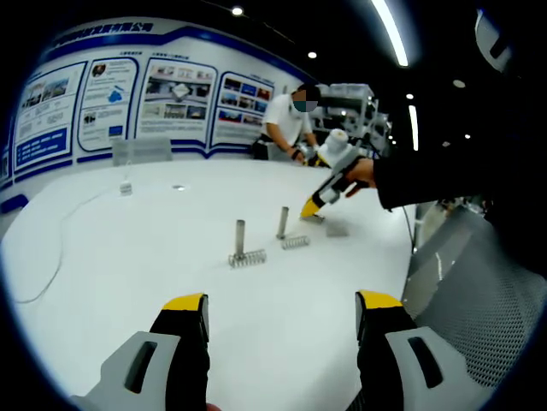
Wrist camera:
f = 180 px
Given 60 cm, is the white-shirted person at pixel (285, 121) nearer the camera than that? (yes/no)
No
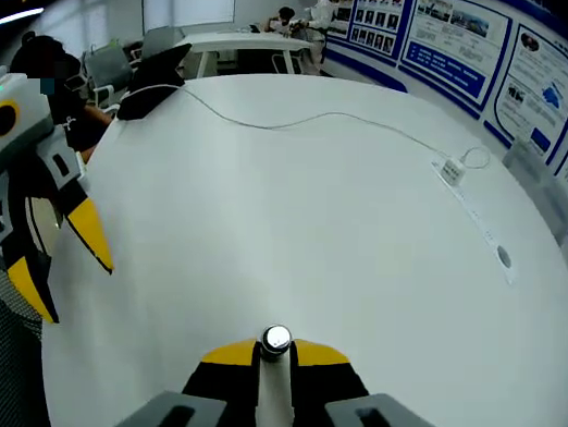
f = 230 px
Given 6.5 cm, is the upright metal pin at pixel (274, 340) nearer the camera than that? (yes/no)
No
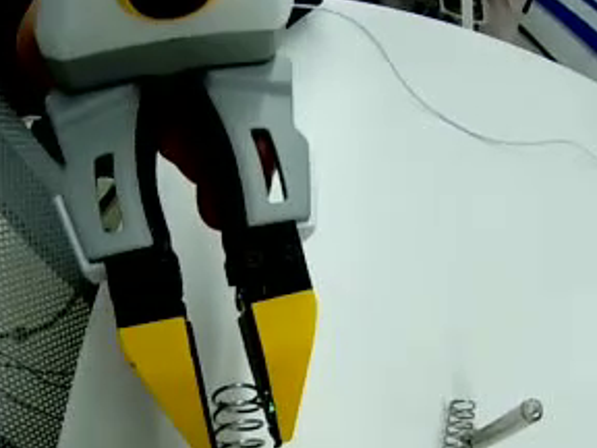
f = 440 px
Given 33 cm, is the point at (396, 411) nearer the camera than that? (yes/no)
Yes
